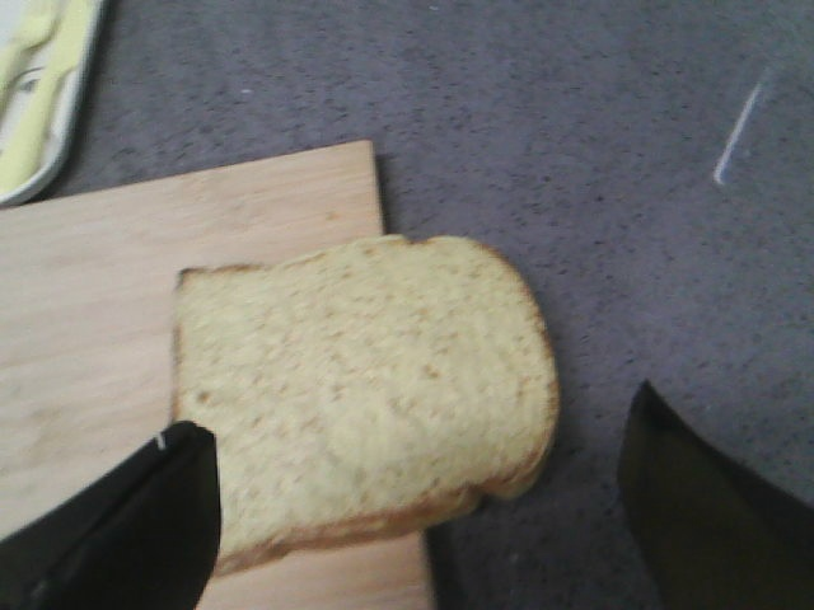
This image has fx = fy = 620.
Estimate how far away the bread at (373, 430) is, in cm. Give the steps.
Real span ≈ 11.5 cm
Opposite edges: (332, 249), (397, 534)
Apparent span = √((397 − 332)² + (534 − 249)²) = 292 px
Depth = focal length × real span / apparent span = 620 × 11.5 / 292 = 24.4 cm
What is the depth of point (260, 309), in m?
0.254
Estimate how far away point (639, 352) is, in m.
0.264
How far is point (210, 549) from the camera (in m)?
0.113
